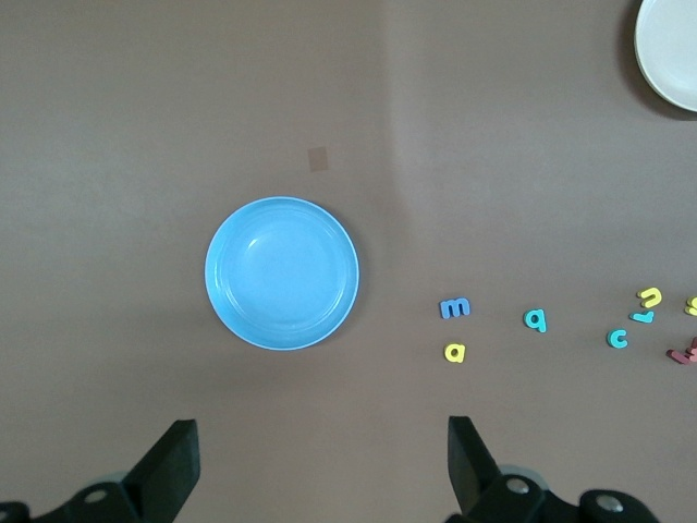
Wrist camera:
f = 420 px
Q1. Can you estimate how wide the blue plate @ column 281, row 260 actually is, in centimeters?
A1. 19.8 cm.

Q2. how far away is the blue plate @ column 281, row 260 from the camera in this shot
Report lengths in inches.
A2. 22.0 in.

